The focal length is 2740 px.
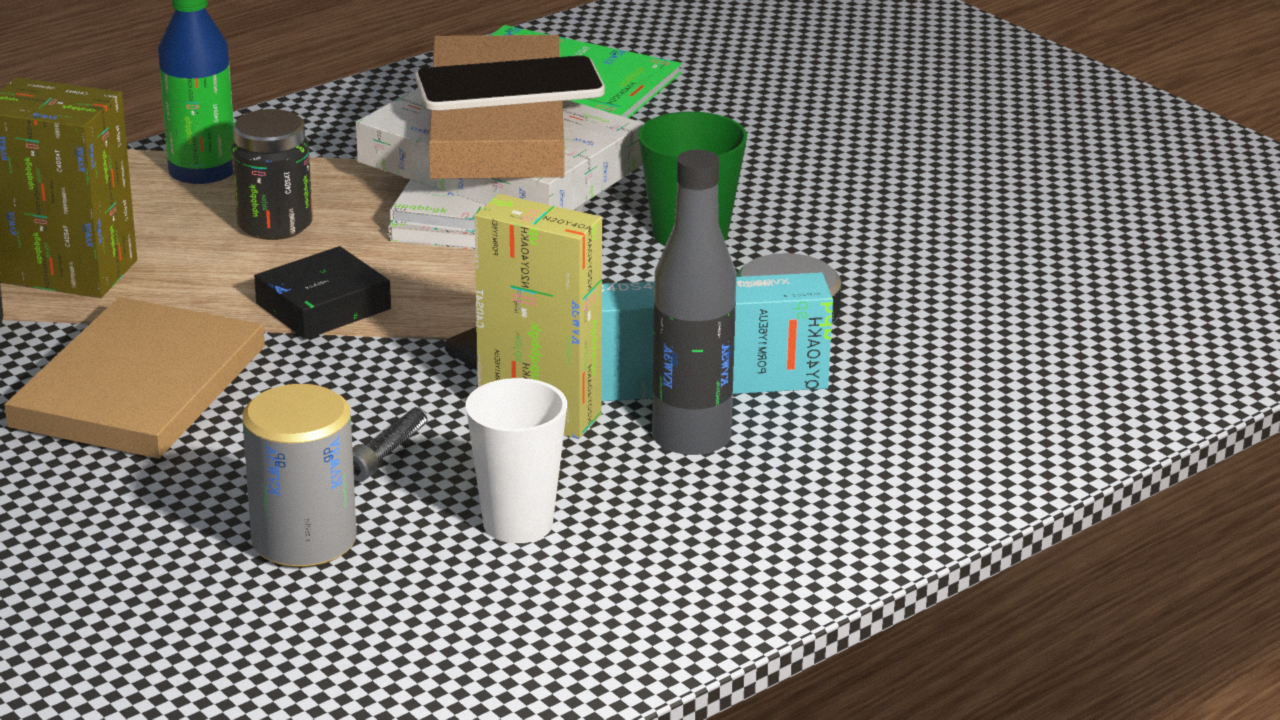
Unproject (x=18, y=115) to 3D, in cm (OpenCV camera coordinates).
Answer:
(-49.2, -19.4, 216.8)

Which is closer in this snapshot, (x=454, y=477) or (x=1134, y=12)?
(x=454, y=477)

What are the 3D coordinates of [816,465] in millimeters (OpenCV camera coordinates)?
(131, 78, 2031)

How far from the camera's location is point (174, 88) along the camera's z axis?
2.368 metres

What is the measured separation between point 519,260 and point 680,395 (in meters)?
0.155

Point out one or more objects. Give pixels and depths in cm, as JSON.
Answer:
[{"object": "bottle", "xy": [694, 318], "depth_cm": 198.2}]

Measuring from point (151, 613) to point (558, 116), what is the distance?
0.635 m

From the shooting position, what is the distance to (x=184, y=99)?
2370mm

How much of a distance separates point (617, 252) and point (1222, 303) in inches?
19.85

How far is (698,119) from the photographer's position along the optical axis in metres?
2.337

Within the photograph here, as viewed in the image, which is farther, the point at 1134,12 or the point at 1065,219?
the point at 1134,12

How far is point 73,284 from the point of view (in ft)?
7.321

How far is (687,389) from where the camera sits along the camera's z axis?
2013 mm

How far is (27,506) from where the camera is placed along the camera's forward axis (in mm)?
1972

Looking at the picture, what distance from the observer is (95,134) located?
7.131 feet

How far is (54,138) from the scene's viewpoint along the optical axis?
2.165 m

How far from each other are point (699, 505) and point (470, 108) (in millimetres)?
493

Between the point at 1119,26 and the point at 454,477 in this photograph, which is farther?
the point at 1119,26
